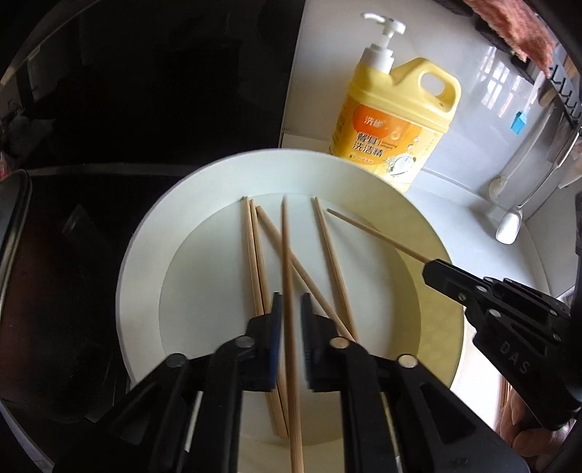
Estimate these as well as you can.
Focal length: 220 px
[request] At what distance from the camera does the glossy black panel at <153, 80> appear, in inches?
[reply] Somewhere near 6.7 in.
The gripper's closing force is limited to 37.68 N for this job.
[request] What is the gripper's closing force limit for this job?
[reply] The gripper's closing force is limited to 37.68 N.
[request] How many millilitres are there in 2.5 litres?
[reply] 2500 millilitres
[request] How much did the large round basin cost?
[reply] The photo can't show what the basin cost, so I can't tell.
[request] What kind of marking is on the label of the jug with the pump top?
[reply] Chinese characters
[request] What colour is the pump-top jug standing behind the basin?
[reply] The jug is yellow.
